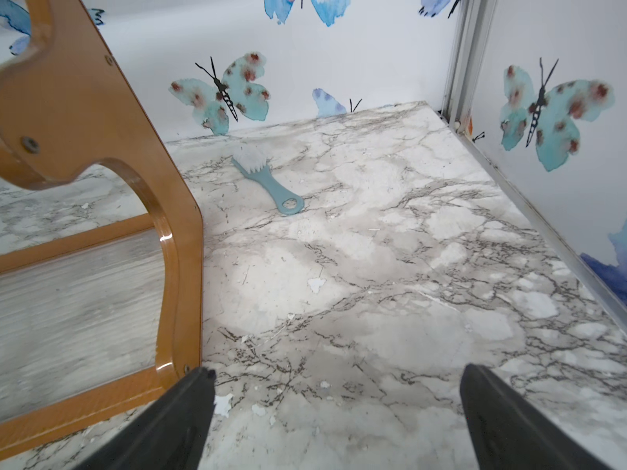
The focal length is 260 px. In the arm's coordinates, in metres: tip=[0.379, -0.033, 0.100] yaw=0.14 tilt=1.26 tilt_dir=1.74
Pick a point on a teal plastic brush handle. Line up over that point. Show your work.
Teal plastic brush handle: at (281, 194)
Going straight down, the gripper lands at: (345, 439)
Error right in the image ≈ -0.071 m
Error up in the image ≈ 0.223 m
Image right, in the arm's axes = (cos(yaw), sin(yaw)) = (cos(0.14), sin(0.14)) = (0.990, 0.140)
Image up, in the arm's axes = (-sin(yaw), cos(yaw)) = (-0.140, 0.990)
Move = error right × image right + error up × image up = -0.071 × (0.990, 0.140) + 0.223 × (-0.140, 0.990) = (-0.102, 0.211) m
Target = tip + move = (0.379, -0.033) + (-0.102, 0.211) = (0.277, 0.178) m
Distance to move = √((-0.102)² + 0.211²) = 0.234 m
Lined up already (within 0.02 m)? 0.234 ≥ 0.02, so no
